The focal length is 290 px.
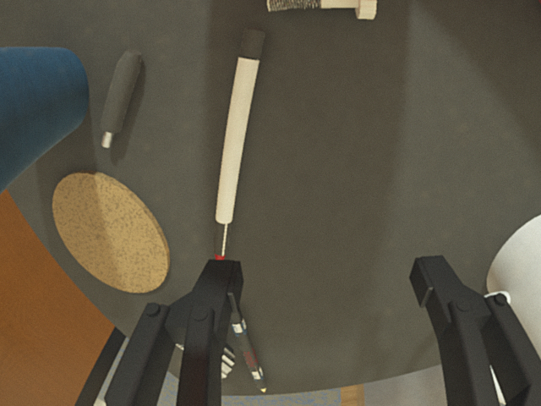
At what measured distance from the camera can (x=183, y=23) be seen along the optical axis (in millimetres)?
101

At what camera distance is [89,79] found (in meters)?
0.12

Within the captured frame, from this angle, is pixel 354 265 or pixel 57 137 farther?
pixel 354 265

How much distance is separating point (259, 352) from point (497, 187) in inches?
8.12

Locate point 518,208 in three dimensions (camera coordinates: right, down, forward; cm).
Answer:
(13.9, 0.3, 11.8)

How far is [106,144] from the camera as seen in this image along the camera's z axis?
126mm

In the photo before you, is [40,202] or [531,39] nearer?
[531,39]

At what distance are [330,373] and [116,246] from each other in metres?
0.20

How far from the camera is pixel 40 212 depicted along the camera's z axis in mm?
172

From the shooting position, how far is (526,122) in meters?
0.10

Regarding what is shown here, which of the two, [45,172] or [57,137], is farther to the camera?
[45,172]

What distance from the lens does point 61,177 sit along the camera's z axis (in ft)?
0.50

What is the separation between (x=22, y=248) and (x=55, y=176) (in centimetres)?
41.0

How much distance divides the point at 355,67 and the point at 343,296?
0.13 m

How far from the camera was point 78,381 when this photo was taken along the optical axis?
1.268 ft

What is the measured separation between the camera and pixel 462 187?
119 mm

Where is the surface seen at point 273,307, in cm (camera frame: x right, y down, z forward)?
(0.1, 6.8, 17.9)
